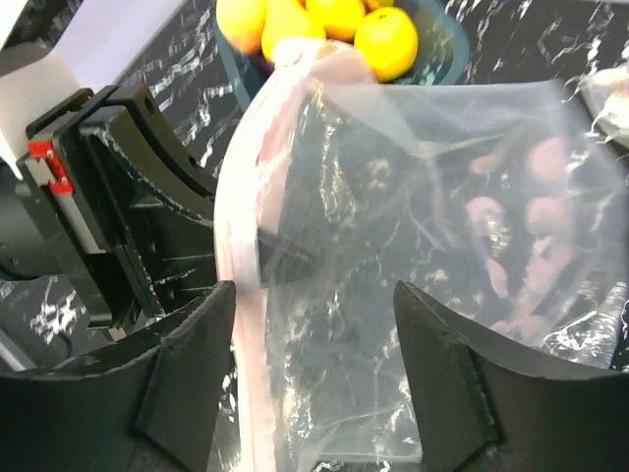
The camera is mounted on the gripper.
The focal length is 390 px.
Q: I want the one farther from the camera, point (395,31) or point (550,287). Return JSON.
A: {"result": "point (395,31)"}
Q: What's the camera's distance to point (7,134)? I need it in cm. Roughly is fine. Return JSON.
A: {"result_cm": 13}
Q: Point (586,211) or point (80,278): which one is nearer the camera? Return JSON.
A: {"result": "point (80,278)"}
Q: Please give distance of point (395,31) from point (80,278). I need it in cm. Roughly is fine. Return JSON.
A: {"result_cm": 43}
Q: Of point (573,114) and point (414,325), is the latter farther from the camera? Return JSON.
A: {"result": false}
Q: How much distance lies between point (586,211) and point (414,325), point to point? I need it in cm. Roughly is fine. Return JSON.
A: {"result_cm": 34}
